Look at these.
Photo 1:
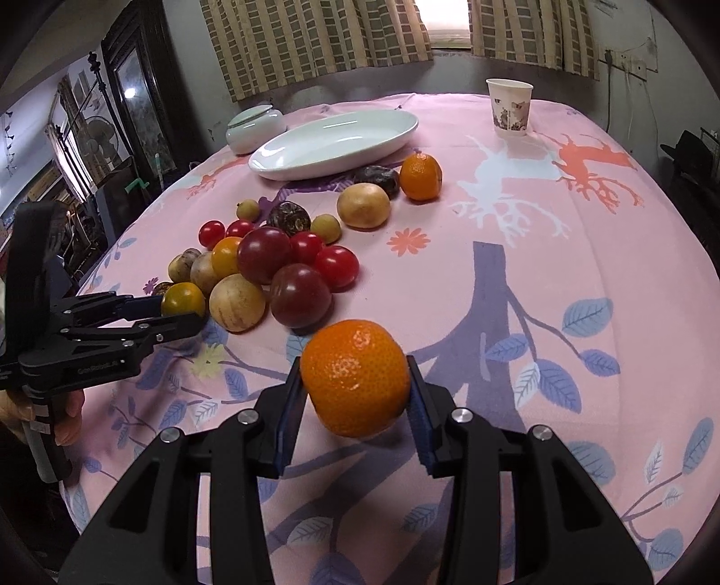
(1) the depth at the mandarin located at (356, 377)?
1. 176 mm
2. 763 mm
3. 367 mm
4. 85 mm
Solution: 4.
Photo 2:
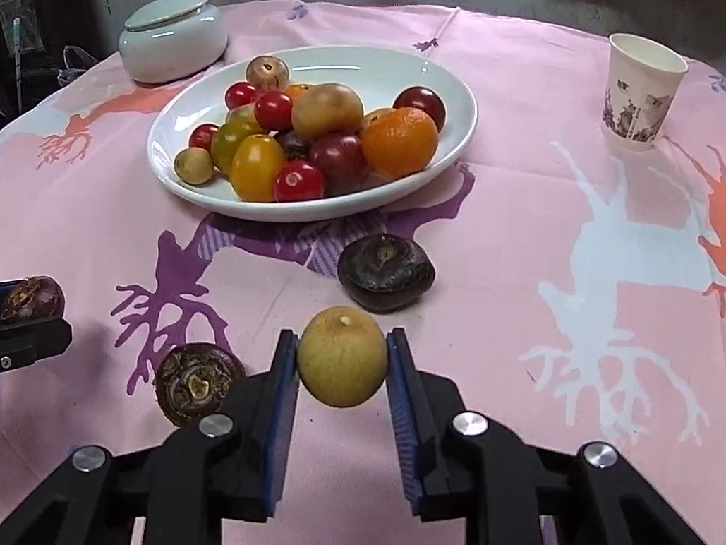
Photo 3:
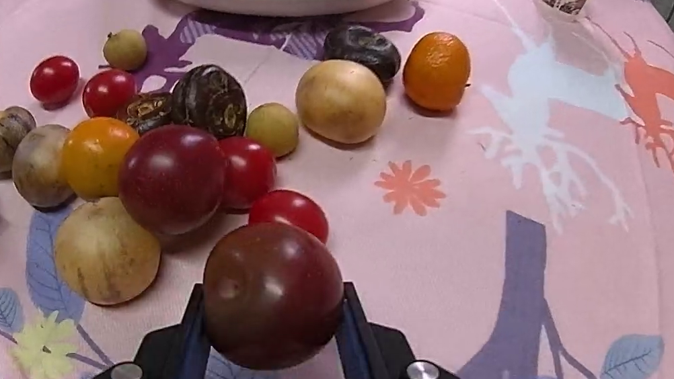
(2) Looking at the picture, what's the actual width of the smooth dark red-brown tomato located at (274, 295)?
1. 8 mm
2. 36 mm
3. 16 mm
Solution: 2.
